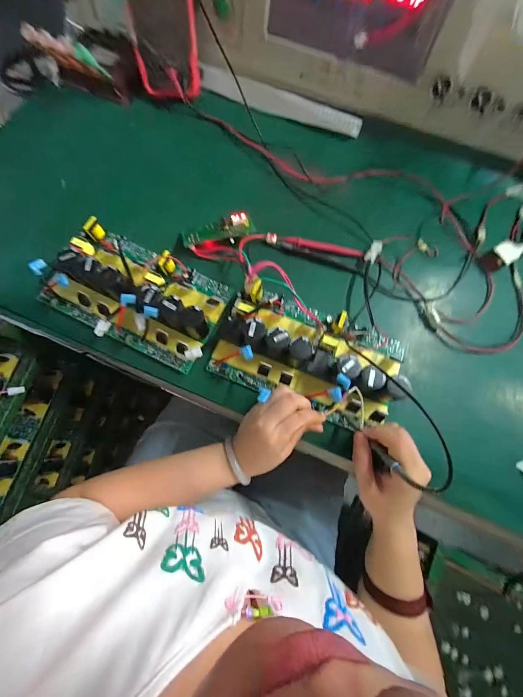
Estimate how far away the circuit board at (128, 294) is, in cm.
39.0
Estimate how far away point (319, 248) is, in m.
0.43
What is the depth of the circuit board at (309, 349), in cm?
37.0
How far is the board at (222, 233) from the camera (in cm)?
42.5
